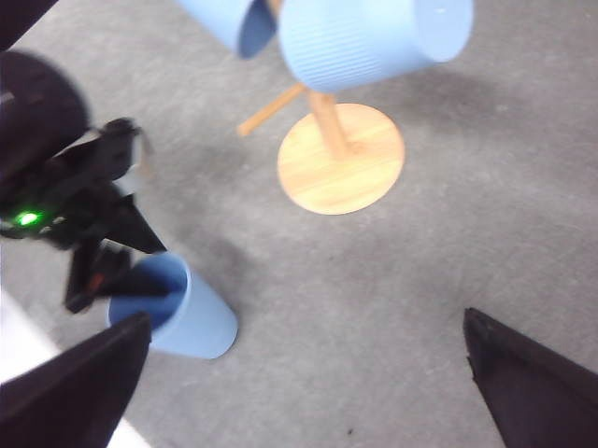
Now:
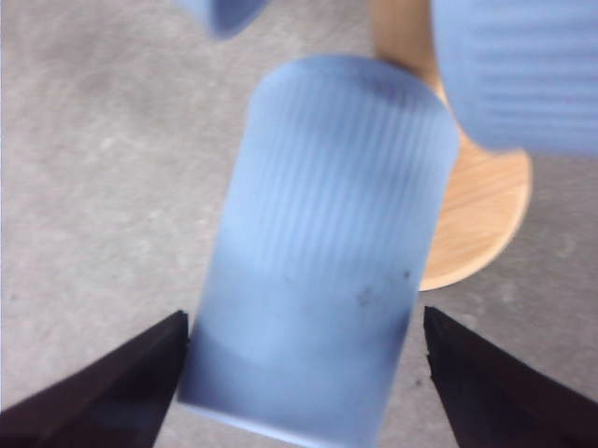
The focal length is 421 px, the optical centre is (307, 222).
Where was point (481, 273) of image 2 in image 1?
[371, 204]
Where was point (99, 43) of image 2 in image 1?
[182, 89]
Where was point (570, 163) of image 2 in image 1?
[423, 152]
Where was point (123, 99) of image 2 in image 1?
[191, 118]
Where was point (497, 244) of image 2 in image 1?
[378, 187]
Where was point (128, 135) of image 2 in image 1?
[191, 136]
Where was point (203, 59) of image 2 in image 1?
[238, 99]
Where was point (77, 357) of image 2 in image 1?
hidden
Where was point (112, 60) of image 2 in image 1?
[188, 98]
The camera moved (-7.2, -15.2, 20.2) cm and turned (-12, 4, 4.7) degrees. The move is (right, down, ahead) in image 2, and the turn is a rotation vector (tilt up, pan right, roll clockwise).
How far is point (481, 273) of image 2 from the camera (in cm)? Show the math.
Match in image 1: (371, 204)
Lens distortion: small
Without the rotation = (371, 204) rotated by (12, -4, -4.7) degrees = (337, 110)
Disparity in y = 110 - 273 = -163 px
Pixels from centre = 110 - 222 = -112 px
Depth = (focal length * move down - pixels from centre * move ahead) / disparity = (421 * (-15.2) - (-112) * 20.2) / (-163) = (-6399.2 - (-2262.4)) / (-163) = -4136.8 / (-163) = 25.4 cm
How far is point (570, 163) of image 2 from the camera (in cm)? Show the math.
Match in image 1: (423, 152)
Lens distortion: small
Without the rotation = (423, 152) rotated by (12, -4, -4.7) degrees = (388, 50)
Disparity in x = 388 - 570 = -182 px
Pixels from centre = 388 - 307 = 81 px
Depth = (focal length * move right - pixels from centre * move ahead) / disparity = (421 * (-7.2) - 81 * 20.2) / (-182) = (-3031.2 - 1636.2) / (-182) = -4667.4 / (-182) = 25.6 cm
